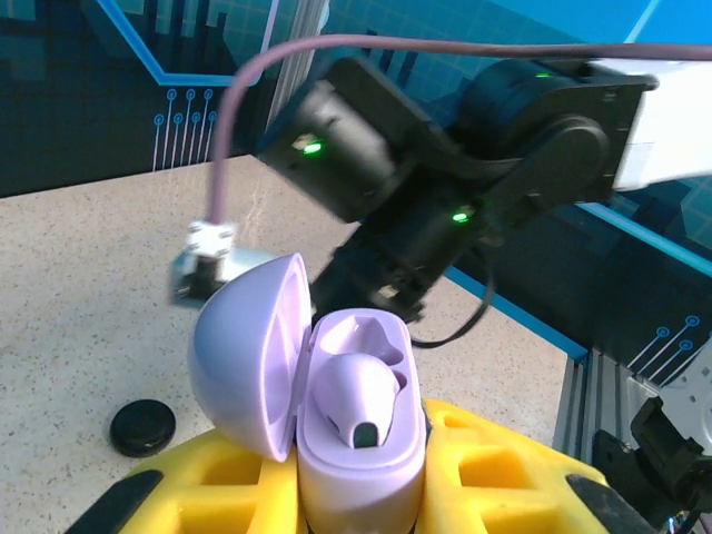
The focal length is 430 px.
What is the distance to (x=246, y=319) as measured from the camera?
6.7cm

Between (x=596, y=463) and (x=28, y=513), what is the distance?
0.56 m

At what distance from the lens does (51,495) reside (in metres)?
0.30

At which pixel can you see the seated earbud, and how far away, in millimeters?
(356,396), 64 millimeters

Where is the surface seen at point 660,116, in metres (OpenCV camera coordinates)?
(0.140, -0.069, 0.198)

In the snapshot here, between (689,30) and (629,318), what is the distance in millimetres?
420

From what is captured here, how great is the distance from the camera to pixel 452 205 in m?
0.22

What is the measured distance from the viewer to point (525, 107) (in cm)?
18.5

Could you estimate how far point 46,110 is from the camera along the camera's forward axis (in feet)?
1.71

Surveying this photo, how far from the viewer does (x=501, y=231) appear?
216mm

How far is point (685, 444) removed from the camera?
389 mm

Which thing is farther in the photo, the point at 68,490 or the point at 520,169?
the point at 68,490

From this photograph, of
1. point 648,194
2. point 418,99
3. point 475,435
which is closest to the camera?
point 475,435

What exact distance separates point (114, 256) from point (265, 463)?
0.53m

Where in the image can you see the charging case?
(357,446)

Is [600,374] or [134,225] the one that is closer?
[134,225]

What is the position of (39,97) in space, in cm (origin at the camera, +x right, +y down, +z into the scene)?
(-37.4, -20.0, 50.7)

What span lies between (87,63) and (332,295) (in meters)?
0.51

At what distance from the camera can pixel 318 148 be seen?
194 mm
